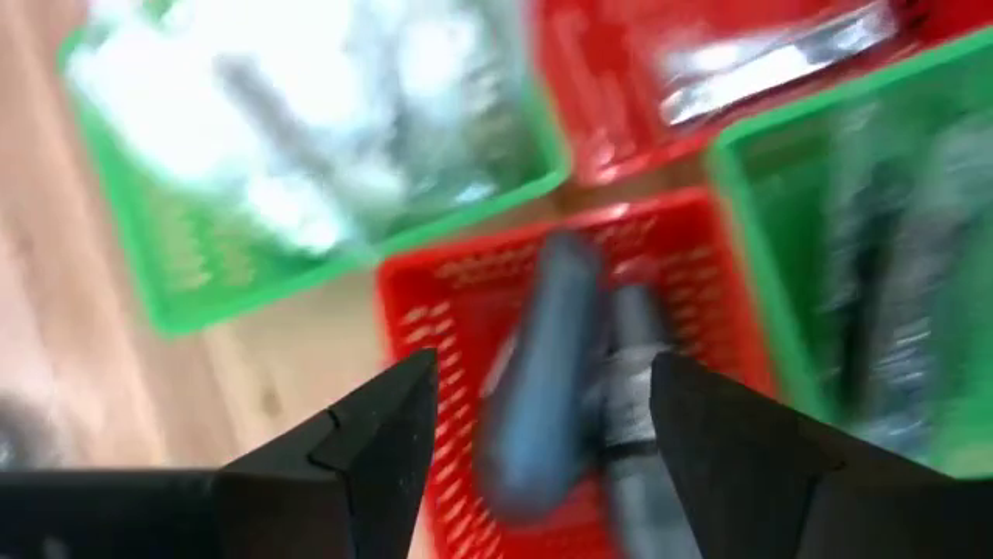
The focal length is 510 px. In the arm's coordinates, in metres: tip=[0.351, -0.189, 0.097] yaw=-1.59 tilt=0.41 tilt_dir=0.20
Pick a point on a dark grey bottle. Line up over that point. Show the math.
Dark grey bottle: at (534, 387)
Going straight down, the gripper lands at: (546, 351)
Error right in the image: about -0.004 m
Error up in the image: about -0.011 m
Image right, in the arm's axes = (cos(yaw), sin(yaw)) = (cos(-1.59), sin(-1.59)) = (-0.019, -1.000)
Image up, in the arm's axes = (-sin(yaw), cos(yaw)) = (1.000, -0.019)
Move = error right * image right + error up * image up = -0.004 * (-0.019, -1.000) + (-0.011) * (1.000, -0.019) = (-0.011, 0.004) m
New position = tip + move = (0.351, -0.189) + (-0.011, 0.004) = (0.340, -0.185) m
Distance to move = sqrt((-0.011)^2 + 0.004^2) = 0.012 m
Lined up already (within 0.02 m)? 0.012 < 0.02, so yes
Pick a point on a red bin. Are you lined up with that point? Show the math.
Red bin: at (450, 288)
Going straight down, the gripper lands at: (546, 351)
Error right in the image: about -0.037 m
Error up in the image: about 0.019 m
Image right, in the arm's axes = (cos(yaw), sin(yaw)) = (cos(-1.59), sin(-1.59)) = (-0.019, -1.000)
Image up, in the arm's axes = (-sin(yaw), cos(yaw)) = (1.000, -0.019)
Move = error right * image right + error up * image up = -0.037 * (-0.019, -1.000) + 0.019 * (1.000, -0.019) = (0.020, 0.037) m
New position = tip + move = (0.351, -0.189) + (0.020, 0.037) = (0.371, -0.152) m
Distance to move = sqrt(0.020^2 + 0.037^2) = 0.042 m
Lined up (within 0.02 m)? 0.042 >= 0.02, so no
